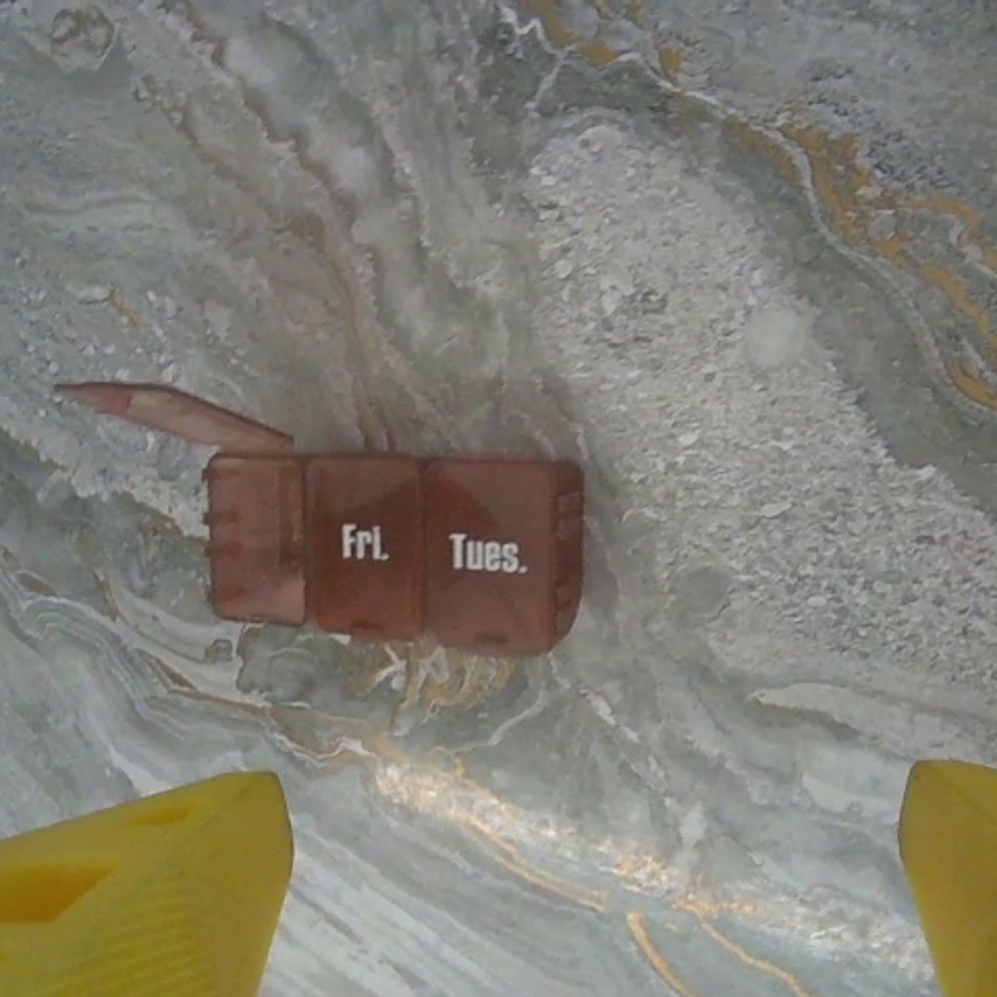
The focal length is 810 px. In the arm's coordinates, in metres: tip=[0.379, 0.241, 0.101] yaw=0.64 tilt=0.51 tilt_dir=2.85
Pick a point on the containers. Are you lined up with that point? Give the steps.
Containers: at (399, 545)
Where the gripper would land: (717, 651)
Error right in the picture ≈ -0.061 m
Error up in the picture ≈ 0.024 m
Picture right, in the arm's axes = (cos(yaw), sin(yaw)) = (cos(0.64), sin(0.64)) = (0.802, 0.597)
Picture up, in the arm's axes = (-sin(yaw), cos(yaw)) = (-0.597, 0.802)
Move = error right · picture right + error up · picture up = -0.061 · (0.802, 0.597) + 0.024 · (-0.597, 0.802) = (-0.063, -0.017) m
Goal = tip + move = (0.379, 0.241) + (-0.063, -0.017) = (0.316, 0.224) m
Distance to move = √((-0.063)² + (-0.017)²) = 0.065 m
Lined up (within 0.02 m)? 0.065 ≥ 0.02, so no
